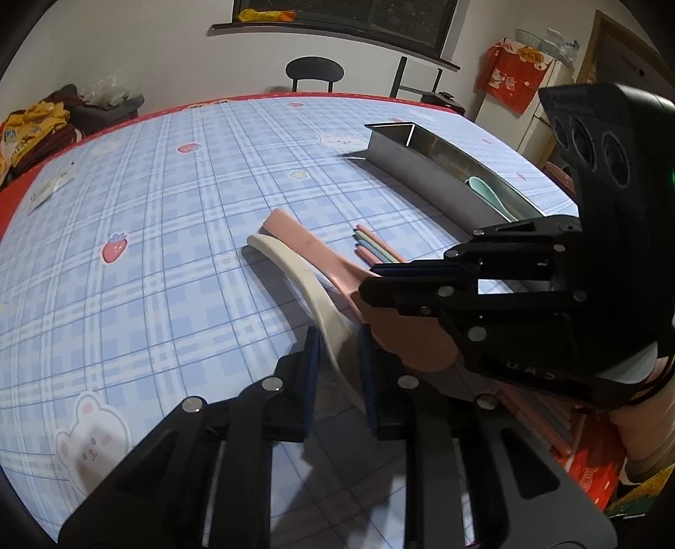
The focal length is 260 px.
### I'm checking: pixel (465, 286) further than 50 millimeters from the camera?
Yes

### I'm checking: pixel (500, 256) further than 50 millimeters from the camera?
Yes

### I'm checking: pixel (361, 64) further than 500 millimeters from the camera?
Yes

